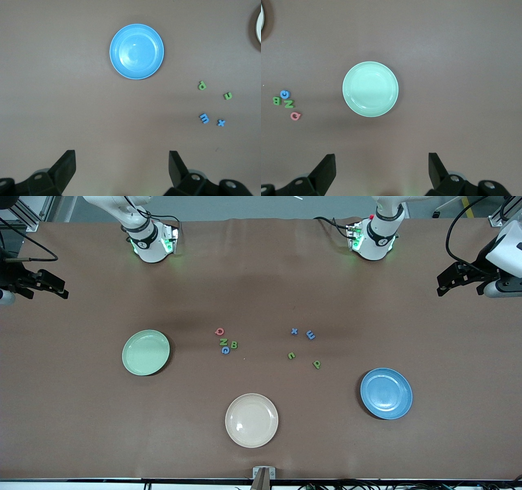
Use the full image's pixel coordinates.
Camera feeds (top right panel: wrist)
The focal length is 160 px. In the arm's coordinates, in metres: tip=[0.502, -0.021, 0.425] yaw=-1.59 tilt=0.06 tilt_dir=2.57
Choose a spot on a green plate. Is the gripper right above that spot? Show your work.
Green plate: pixel (370, 88)
Where the gripper would land: (392, 95)
Gap right in the picture ≈ -0.080 m
Gap up in the picture ≈ 0.025 m
Picture right, in the arm's axes = (cos(yaw), sin(yaw)) = (cos(-1.59), sin(-1.59)) = (-0.019, -1.000)
Picture up, in the arm's axes = (-sin(yaw), cos(yaw)) = (1.000, -0.019)
Move = gap right × picture right + gap up × picture up = -0.080 × (-0.019, -1.000) + 0.025 × (1.000, -0.019) = (0.027, 0.080) m
Goal = tip + move = (0.502, -0.021) + (0.027, 0.080) = (0.529, 0.059) m
Distance to move = √(0.027² + 0.080²) = 0.084 m
Lined up (within 0.02 m)? 0.084 ≥ 0.02, so no
